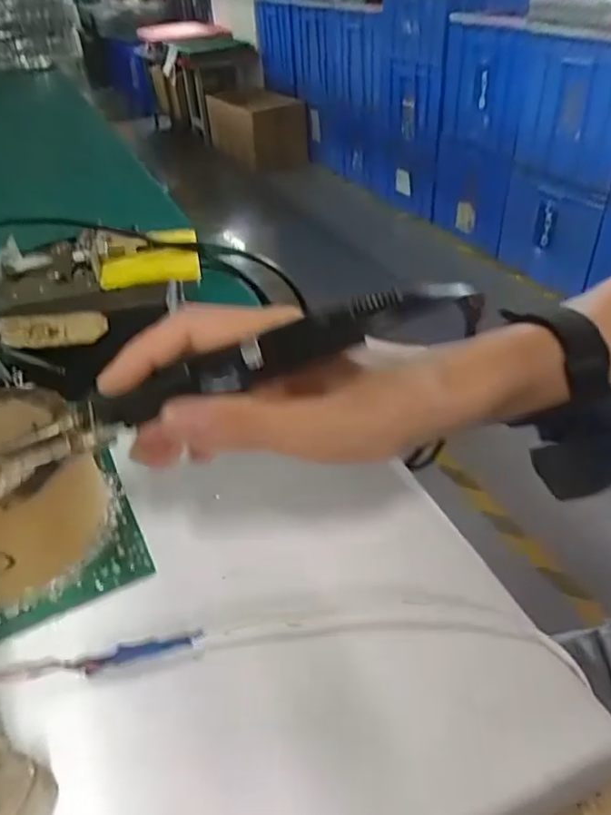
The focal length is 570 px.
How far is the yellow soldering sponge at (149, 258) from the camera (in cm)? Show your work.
Edges: (100, 265), (198, 255)
True size ~ 6.8 cm
Size in pixels = sqrt((198 - 100)**2 + (265 - 255)**2) = 99 px
Distance from the camera = focal length * true size / size in pixels = 570 * 6.8 / 99 = 39.2 cm
